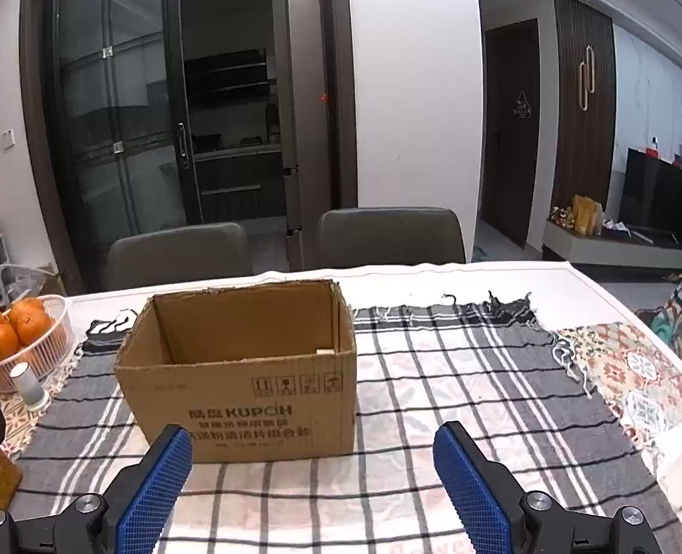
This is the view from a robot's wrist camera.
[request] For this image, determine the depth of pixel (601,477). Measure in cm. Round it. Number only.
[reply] 31
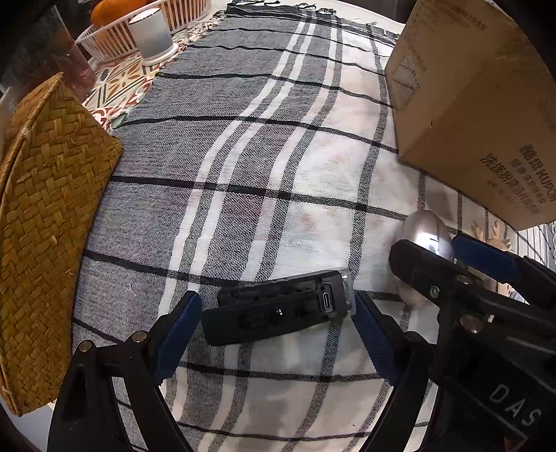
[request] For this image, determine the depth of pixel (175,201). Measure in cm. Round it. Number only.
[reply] 13
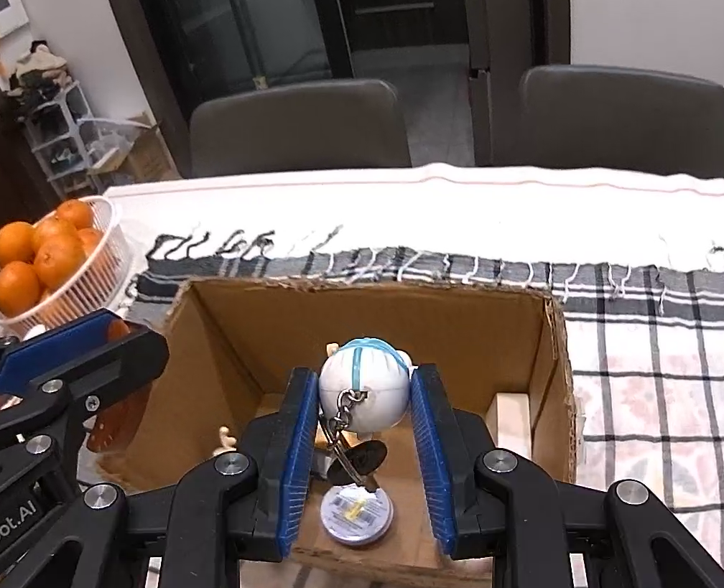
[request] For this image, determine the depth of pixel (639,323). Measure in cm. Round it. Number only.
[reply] 36
